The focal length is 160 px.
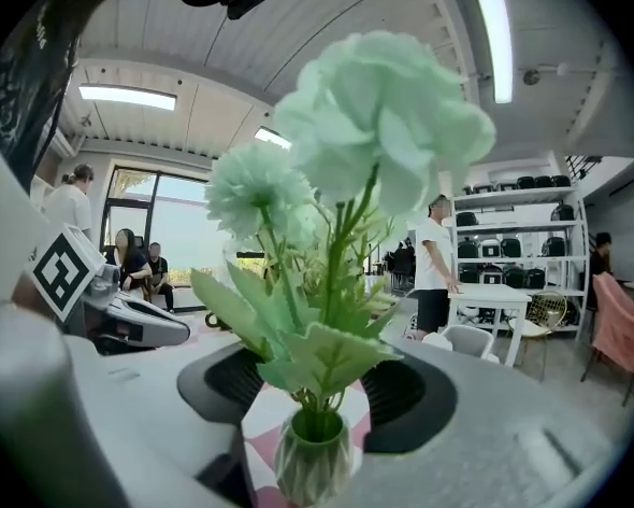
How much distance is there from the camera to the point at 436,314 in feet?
3.804

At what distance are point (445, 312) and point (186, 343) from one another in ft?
5.617

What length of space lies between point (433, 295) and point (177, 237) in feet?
12.770

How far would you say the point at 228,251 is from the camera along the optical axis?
8.761 ft

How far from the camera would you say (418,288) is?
1.256m

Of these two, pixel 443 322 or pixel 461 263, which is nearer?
pixel 443 322

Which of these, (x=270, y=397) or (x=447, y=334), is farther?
(x=447, y=334)

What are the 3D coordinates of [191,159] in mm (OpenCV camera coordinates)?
(-2249, -1691, 2229)

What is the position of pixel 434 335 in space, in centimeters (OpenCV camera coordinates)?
(19.4, 13.4, 21.8)

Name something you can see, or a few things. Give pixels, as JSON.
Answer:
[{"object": "small ribbed green glass vase", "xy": [313, 466]}]

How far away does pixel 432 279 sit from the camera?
1171 millimetres

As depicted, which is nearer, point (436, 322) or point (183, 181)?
point (436, 322)

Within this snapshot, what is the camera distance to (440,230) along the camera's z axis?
4.124 feet

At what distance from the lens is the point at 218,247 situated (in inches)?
119.45

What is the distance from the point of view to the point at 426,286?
1197 mm

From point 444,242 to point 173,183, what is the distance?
13.936ft

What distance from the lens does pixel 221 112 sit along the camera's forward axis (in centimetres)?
150.6

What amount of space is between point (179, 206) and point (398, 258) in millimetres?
4673
